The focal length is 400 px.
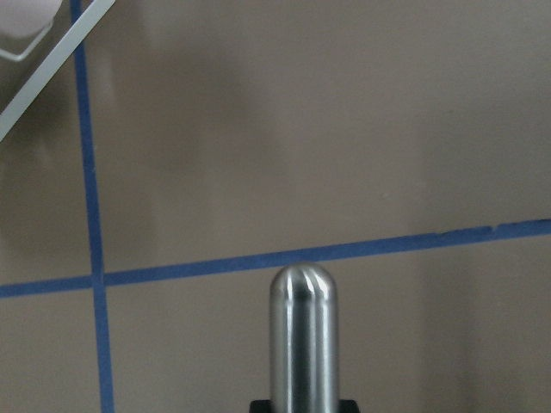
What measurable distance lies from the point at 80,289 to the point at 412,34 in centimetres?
30.1

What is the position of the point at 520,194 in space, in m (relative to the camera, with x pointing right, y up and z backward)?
(0.154, 0.009, -0.252)

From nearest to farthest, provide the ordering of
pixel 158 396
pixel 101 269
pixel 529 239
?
pixel 529 239 → pixel 158 396 → pixel 101 269

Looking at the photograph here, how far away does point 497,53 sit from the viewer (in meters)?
0.266

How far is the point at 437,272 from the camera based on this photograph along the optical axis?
255mm

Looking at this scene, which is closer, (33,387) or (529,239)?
(529,239)

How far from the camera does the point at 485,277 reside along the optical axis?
249mm

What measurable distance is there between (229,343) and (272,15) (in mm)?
240

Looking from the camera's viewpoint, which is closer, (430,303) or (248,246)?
(430,303)

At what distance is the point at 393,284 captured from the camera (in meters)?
0.258

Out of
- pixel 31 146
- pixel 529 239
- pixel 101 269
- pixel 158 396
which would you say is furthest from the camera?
pixel 31 146

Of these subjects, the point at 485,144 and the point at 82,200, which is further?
the point at 82,200

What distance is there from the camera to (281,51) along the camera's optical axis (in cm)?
29.4

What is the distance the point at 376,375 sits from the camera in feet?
0.829

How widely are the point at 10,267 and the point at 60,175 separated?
0.080 meters

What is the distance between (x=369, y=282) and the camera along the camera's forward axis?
0.261 metres

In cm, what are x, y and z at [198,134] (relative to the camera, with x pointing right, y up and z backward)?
(-5.7, 5.5, -29.7)

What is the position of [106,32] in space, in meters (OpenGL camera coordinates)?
(-0.137, 0.143, -0.323)

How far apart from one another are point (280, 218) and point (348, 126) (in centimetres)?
8.0

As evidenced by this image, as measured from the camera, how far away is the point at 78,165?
31.1cm

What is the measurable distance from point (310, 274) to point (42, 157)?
26.0 cm

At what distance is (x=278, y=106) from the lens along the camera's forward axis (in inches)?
11.38

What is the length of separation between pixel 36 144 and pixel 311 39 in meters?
0.231
